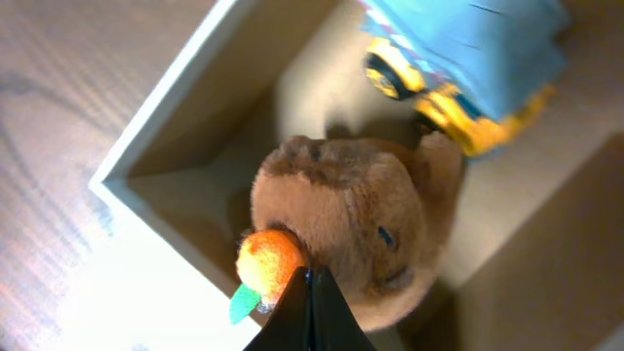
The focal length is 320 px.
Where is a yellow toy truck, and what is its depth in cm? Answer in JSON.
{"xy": [468, 67], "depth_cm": 12.4}
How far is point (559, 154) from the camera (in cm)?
19.4
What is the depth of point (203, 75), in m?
0.126
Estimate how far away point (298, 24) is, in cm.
16.6
